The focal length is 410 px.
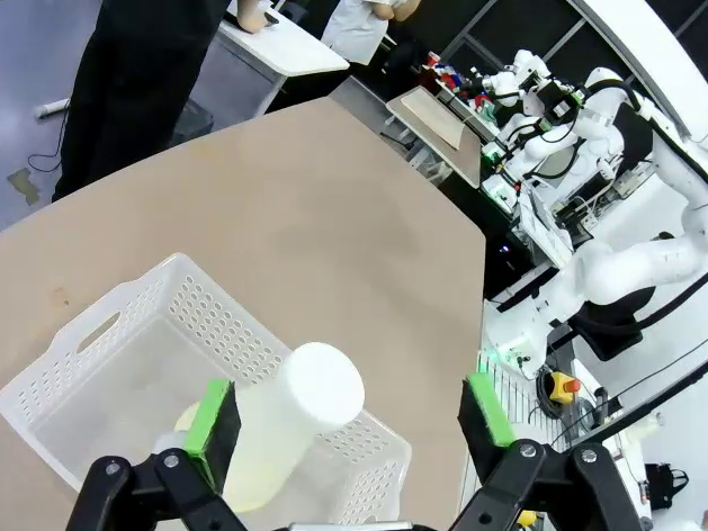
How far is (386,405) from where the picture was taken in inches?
17.46

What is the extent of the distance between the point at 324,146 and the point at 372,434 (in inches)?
24.32

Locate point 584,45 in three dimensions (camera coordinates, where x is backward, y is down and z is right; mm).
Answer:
(-3013, -2089, 2177)

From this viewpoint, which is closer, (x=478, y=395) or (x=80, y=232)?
(x=478, y=395)

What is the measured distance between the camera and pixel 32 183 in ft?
4.204

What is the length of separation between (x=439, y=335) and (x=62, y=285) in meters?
0.491

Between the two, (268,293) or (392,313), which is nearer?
(268,293)

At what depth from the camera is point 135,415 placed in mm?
299

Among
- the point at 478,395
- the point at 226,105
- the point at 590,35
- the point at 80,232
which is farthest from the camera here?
the point at 590,35

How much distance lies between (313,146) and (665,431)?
1511mm

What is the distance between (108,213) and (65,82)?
2179 millimetres

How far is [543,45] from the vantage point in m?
3.174

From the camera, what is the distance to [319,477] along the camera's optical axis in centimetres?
36.7

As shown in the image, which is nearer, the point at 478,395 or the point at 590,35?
the point at 478,395

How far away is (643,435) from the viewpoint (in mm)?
904

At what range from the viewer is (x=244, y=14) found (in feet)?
3.568

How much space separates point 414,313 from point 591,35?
3905mm

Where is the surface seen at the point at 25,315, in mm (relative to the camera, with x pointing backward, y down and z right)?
(-279, 43, -295)

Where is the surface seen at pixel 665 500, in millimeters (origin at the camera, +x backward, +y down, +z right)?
(-811, 702, 946)

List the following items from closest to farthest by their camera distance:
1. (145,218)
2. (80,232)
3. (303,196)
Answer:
(80,232) < (145,218) < (303,196)

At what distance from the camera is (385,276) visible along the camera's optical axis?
2.015 feet

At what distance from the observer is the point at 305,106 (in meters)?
0.933

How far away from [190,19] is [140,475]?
89.7 cm
